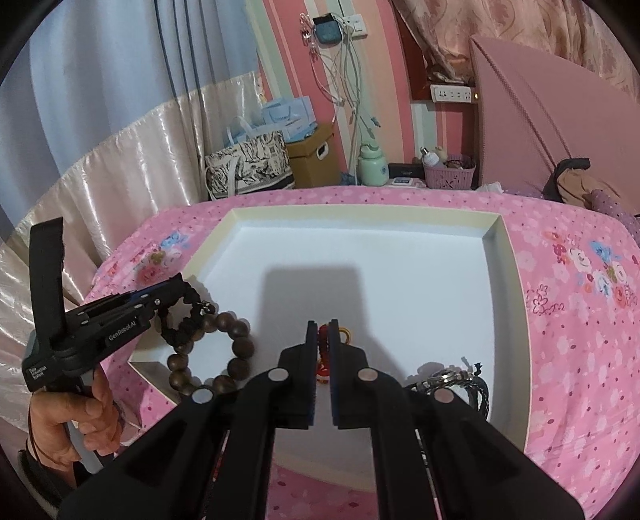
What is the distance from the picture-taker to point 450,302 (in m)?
0.184

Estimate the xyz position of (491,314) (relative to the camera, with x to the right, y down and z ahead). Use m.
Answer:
(0.141, 0.043, 0.165)

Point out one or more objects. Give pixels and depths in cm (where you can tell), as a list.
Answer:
- dark cord bracelet (460, 380)
- black braided bracelet (182, 324)
- red string bracelet (323, 340)
- shallow white box (360, 248): 25.1 cm
- brown wooden bead bracelet (236, 344)
- floral pink bedsheet (580, 320)

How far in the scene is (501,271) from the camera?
0.587 feet

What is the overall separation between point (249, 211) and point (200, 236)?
4.24 inches

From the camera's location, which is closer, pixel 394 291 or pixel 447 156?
pixel 394 291

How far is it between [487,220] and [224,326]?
0.274 metres

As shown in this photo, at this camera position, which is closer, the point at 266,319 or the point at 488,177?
the point at 266,319

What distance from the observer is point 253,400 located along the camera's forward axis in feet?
0.211

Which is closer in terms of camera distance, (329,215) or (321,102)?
(329,215)

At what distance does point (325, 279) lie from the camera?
23.5 cm

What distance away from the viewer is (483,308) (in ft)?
0.560

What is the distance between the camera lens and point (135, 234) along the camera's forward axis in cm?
44.1

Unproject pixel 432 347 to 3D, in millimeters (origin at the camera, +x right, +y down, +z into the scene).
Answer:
(84, 63, 163)

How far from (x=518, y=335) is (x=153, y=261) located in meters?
0.449

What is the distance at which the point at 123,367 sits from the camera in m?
0.207

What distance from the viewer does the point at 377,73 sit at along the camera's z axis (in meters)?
0.644

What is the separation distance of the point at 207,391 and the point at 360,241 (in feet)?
0.713
